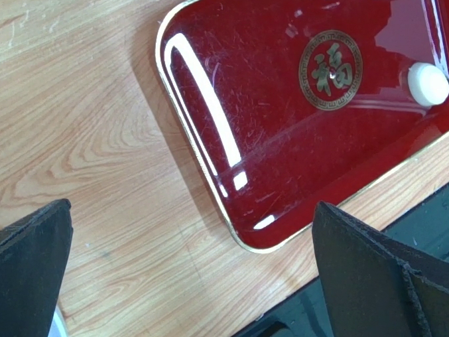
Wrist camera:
1. With respect to the gripper, is the red tray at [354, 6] located on the left or on the right?
right
2. How much further along its pointing direction must the tool tip go to reach the level of the red tray? Measure in inches.
7.6
